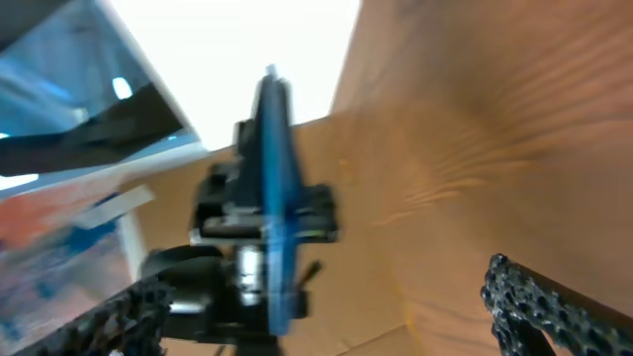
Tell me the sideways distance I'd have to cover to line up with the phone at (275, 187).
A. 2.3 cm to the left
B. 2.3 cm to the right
A.
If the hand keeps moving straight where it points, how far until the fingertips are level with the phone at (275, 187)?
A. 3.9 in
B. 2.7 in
A.
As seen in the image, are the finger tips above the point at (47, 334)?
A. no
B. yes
B.
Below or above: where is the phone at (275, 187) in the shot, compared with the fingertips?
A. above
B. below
A.
